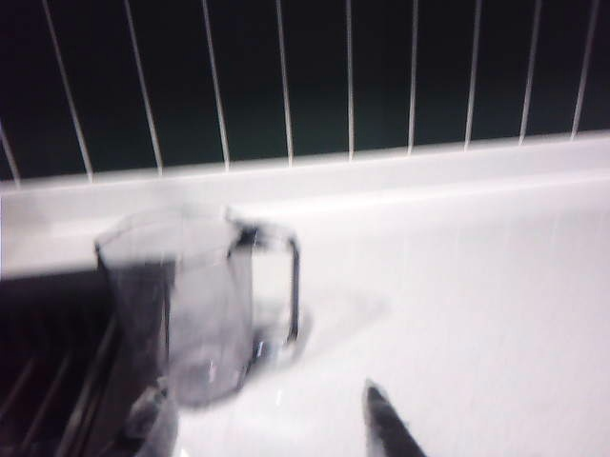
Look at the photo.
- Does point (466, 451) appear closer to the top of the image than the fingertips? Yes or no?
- No.
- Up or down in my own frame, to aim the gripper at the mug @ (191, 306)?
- Down.
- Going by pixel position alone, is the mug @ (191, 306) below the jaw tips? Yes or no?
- No.
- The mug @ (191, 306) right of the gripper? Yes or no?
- no
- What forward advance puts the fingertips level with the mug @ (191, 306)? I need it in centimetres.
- 11.2 centimetres forward.
